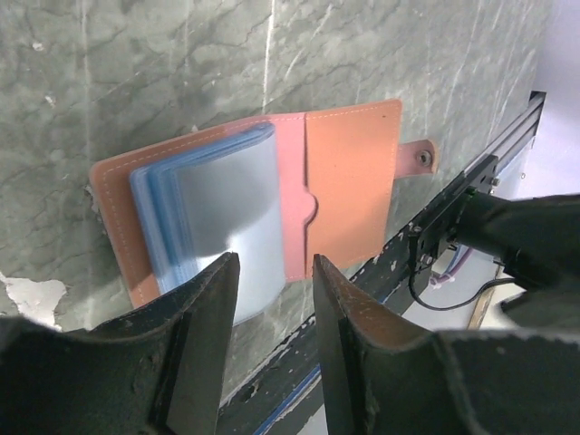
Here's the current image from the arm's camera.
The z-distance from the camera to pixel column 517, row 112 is 47.5 cm.
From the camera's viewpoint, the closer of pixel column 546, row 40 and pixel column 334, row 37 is pixel column 334, row 37.
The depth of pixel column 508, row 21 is 34.9 cm.
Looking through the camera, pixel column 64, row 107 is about 11.3 cm away.
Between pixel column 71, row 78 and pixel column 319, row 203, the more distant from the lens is pixel column 319, row 203.
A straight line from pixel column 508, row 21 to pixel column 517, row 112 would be 16.3 cm long.
